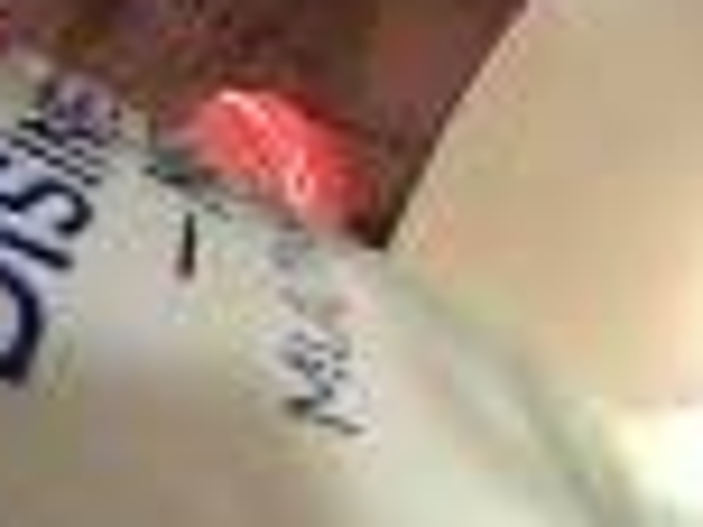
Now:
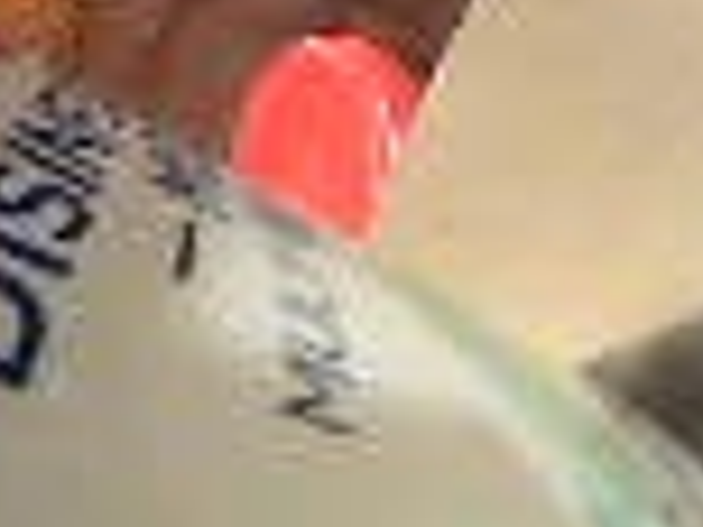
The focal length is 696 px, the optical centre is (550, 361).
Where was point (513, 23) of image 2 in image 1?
[459, 185]
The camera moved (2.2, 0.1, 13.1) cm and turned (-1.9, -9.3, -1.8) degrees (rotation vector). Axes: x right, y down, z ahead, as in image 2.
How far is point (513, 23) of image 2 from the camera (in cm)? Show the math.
Same point in image 1: (459, 185)
Lens distortion: too large to triangulate
Estimated depth ≈ 18.0 cm
